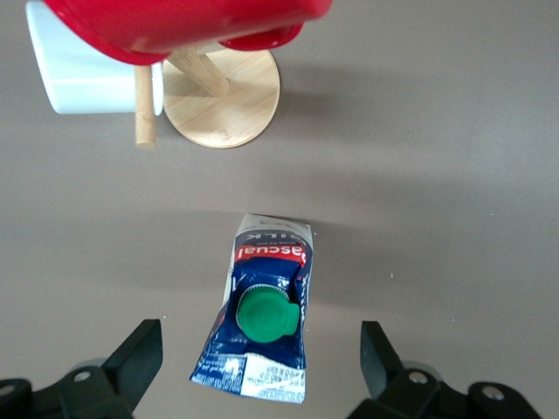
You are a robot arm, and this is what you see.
What is the distance between the camera and the point at (507,171) in mm? Answer in a sentence.
The z-distance from the camera to the point at (507,171) is 372 mm.
What's the range from the camera to the point at (53,113) in mm? Answer in a sentence.
From the look of it, the point at (53,113) is 368 mm from the camera.
Which sits in front relative to the camera, the carton at pixel (266,253) or the point at (417,187)? Answer in a sentence.
In this photo, of the carton at pixel (266,253) and the point at (417,187), the one closer to the camera is the carton at pixel (266,253).
What's the camera depth reading for the point at (236,134) in mm? Answer in a sentence.
Seen from the camera, the point at (236,134) lies at a depth of 359 mm.
